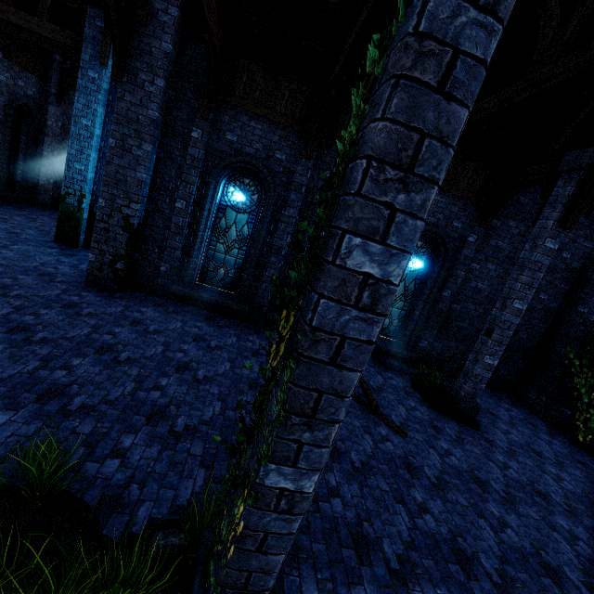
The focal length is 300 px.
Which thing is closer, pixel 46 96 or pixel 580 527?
pixel 580 527

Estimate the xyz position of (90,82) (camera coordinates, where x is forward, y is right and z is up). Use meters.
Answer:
(9.85, -6.85, 7.13)

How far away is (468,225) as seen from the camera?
965cm

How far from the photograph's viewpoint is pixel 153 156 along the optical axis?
8094 mm

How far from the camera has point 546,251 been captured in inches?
281

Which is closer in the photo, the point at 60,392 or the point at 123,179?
the point at 60,392

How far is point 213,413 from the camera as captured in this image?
509cm

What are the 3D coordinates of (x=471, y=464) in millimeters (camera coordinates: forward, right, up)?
(6168, 3614, -3479)

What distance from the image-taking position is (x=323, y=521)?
385 centimetres

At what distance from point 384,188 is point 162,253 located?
8624 millimetres

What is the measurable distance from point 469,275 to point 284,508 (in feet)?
33.6

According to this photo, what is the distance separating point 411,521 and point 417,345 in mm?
7028

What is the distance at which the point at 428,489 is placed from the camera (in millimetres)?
5043

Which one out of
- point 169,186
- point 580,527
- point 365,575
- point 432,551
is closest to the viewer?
point 365,575

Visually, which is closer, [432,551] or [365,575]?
[365,575]

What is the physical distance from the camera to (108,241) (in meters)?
8.21

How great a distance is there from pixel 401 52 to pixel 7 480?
16.2ft

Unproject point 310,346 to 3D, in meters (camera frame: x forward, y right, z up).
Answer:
(1.81, 0.08, -0.30)

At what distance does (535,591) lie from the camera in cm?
388

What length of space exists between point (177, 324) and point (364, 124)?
288 inches

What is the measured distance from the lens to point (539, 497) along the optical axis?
19.3 ft

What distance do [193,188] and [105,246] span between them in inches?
115

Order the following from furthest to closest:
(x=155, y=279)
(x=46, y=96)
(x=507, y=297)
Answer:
(x=46, y=96)
(x=155, y=279)
(x=507, y=297)
